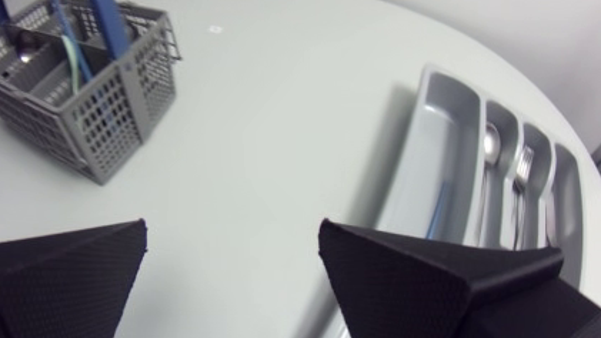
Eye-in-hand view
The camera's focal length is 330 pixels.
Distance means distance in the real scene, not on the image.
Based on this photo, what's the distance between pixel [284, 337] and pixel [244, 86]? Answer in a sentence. It's about 0.286 metres.
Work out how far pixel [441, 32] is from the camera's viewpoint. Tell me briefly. Maybe 0.552 metres.
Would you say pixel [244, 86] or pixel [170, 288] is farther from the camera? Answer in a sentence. Pixel [244, 86], it's more distant.
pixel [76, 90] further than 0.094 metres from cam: Yes.
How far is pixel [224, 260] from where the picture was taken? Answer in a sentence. It's 0.267 metres away.
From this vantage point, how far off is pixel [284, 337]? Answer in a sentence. Its depth is about 0.240 metres.
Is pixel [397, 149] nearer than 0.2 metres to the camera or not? No.
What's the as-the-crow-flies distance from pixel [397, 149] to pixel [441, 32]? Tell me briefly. approx 0.345 metres
